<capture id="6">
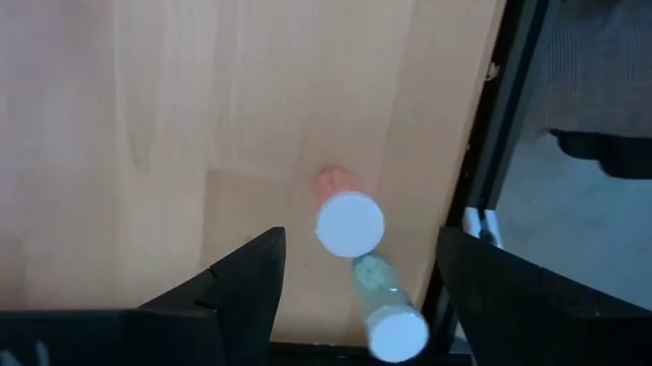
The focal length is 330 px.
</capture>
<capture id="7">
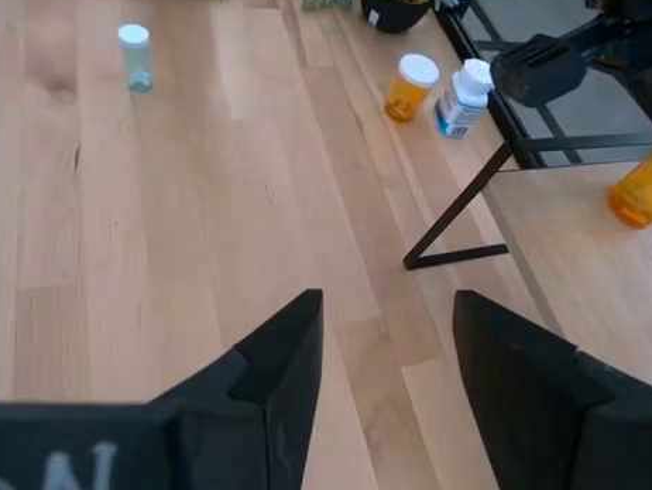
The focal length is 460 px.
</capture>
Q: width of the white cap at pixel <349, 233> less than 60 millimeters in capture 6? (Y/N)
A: Y
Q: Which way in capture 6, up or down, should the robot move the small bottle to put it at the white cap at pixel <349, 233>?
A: up
